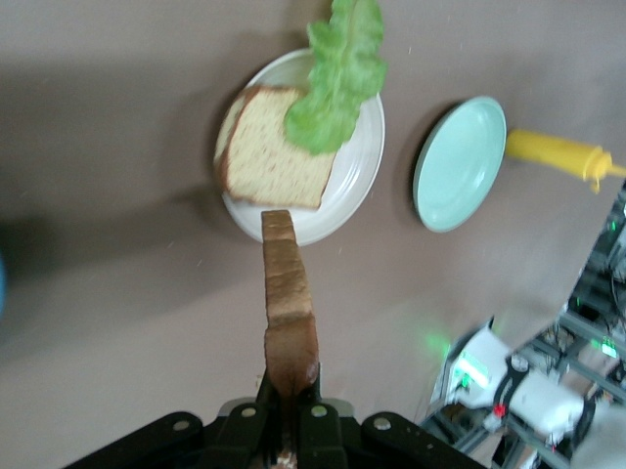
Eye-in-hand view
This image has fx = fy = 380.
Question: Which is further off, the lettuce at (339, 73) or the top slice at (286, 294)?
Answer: the lettuce

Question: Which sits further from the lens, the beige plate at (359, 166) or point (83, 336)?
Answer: the beige plate at (359, 166)

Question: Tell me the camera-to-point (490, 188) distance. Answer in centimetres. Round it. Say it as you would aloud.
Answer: seventy centimetres

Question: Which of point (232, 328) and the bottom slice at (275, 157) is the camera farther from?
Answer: point (232, 328)

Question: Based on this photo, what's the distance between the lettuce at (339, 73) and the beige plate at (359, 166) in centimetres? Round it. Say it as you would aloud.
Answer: twelve centimetres

